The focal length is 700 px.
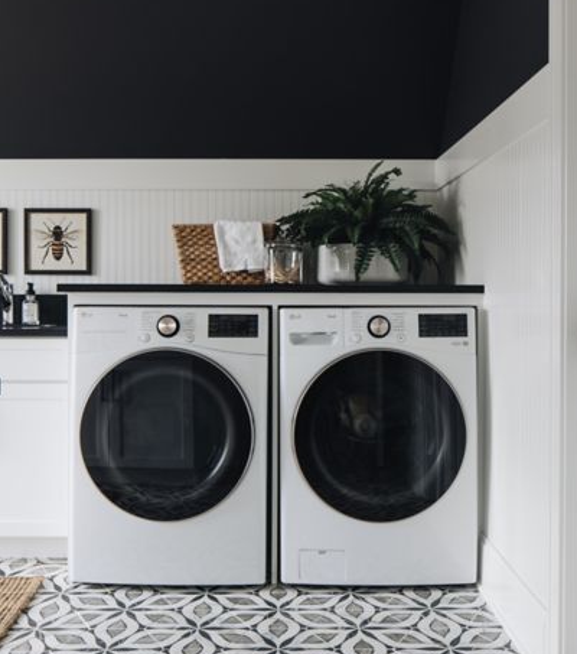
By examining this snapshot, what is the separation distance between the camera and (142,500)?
228 centimetres

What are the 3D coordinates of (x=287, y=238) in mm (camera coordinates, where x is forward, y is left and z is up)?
(2772, 3, 344)

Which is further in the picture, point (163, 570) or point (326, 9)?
point (326, 9)

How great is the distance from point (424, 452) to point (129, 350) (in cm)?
102

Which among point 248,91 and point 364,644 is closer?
point 364,644

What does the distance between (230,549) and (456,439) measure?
823 mm

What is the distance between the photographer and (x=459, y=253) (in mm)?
2715

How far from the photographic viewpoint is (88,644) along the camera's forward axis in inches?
76.1

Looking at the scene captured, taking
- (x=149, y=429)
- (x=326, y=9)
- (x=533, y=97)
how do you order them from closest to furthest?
(x=533, y=97) < (x=149, y=429) < (x=326, y=9)

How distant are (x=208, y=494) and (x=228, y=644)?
484 millimetres

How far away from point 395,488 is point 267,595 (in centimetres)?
55

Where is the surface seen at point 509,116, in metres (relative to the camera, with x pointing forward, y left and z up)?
(2.06, -0.64, 0.61)

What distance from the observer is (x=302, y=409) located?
2285mm

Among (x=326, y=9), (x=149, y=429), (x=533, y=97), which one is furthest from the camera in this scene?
(x=326, y=9)

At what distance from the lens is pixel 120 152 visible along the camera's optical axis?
309 cm

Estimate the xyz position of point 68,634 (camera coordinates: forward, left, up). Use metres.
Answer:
(1.99, 0.63, -0.88)

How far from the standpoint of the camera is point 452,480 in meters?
2.29

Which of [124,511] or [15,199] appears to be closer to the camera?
[124,511]

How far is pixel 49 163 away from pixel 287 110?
1064 millimetres

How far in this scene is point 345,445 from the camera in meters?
2.29

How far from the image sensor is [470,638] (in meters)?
1.98

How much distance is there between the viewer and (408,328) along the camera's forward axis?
2.30m

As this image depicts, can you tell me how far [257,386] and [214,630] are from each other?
0.75 meters
